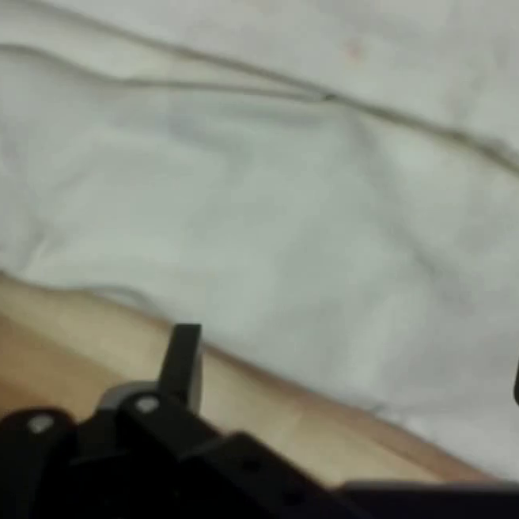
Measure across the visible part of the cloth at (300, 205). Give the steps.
Real size ≈ 10.9 cm
Edges: (248, 360), (337, 99)
Apparent size = √((337 − 248)² + (360 − 99)²) = 276 px
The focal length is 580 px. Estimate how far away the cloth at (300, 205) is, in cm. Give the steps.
Distance from the camera = focal length × real size / apparent size = 580 × 10.9 / 276 = 22.9 cm
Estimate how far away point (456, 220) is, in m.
0.226
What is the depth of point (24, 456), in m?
0.096
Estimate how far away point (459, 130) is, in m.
0.218
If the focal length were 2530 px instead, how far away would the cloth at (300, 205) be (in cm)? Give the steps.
Distance from the camera = focal length × real size / apparent size = 2530 × 10.9 / 276 = 99.9 cm
